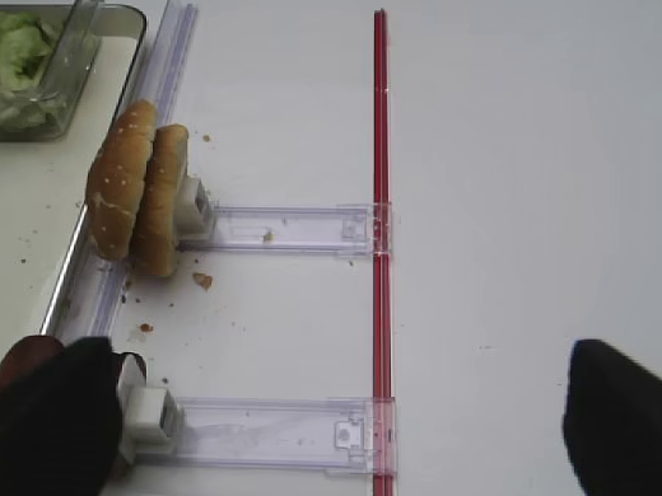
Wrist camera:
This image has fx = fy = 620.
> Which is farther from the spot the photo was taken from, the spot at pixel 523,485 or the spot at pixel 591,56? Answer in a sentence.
The spot at pixel 591,56 is farther.
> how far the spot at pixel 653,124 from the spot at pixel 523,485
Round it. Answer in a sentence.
It comes to 28 cm.
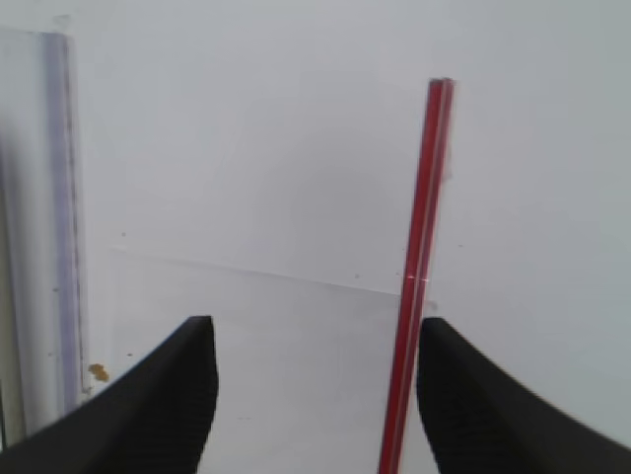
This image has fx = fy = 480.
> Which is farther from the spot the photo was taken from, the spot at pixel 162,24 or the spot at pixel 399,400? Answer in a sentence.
The spot at pixel 399,400 is farther.
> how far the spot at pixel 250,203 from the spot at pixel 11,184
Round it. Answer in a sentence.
It comes to 11 cm.
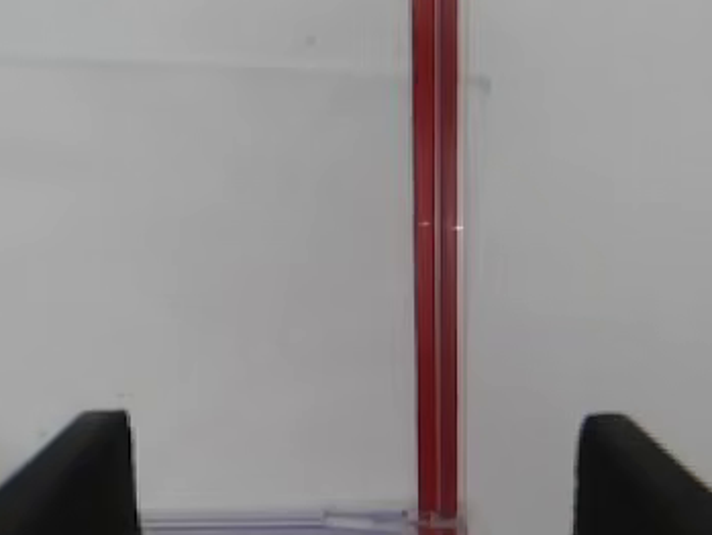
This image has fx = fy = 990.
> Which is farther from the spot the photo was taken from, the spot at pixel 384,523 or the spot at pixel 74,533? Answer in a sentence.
The spot at pixel 384,523 is farther.
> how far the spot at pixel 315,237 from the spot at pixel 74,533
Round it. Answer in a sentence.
It comes to 14 cm.
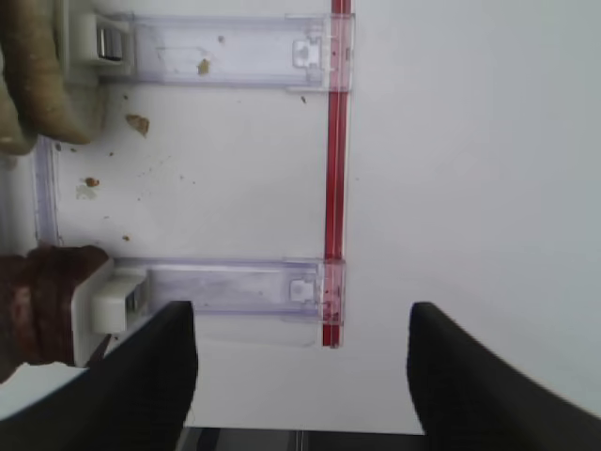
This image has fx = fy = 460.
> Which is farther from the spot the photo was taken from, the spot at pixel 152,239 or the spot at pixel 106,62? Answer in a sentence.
The spot at pixel 152,239 is farther.
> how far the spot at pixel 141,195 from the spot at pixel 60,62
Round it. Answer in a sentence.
It comes to 9 cm.
